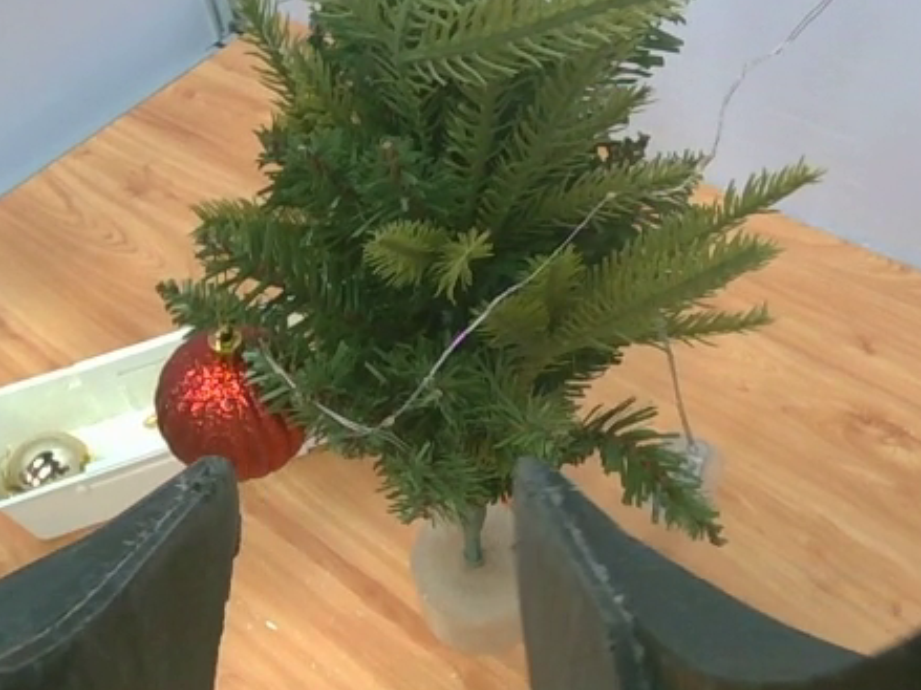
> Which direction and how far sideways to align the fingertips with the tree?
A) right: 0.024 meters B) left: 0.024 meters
A) right: 0.024 meters
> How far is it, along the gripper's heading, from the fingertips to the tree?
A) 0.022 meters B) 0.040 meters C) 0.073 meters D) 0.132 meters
D) 0.132 meters
